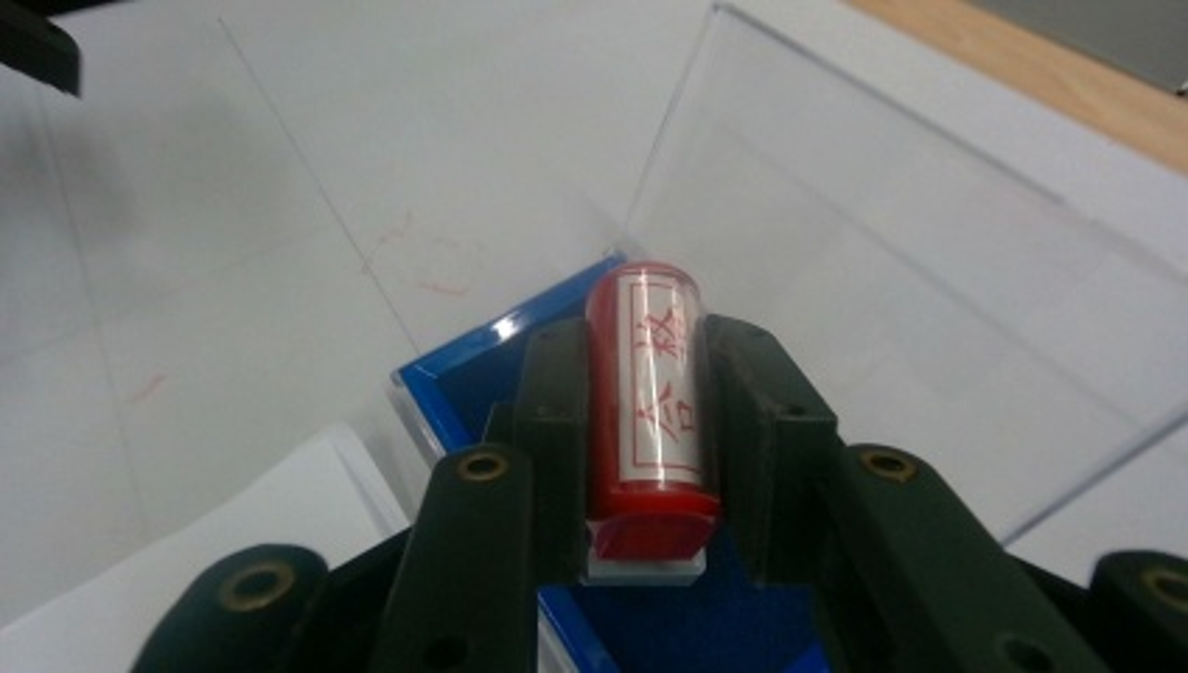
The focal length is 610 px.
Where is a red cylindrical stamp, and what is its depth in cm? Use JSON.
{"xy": [654, 483], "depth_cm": 8.2}
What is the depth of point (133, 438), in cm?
19.2
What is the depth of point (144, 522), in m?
0.176
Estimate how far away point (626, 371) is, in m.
0.092
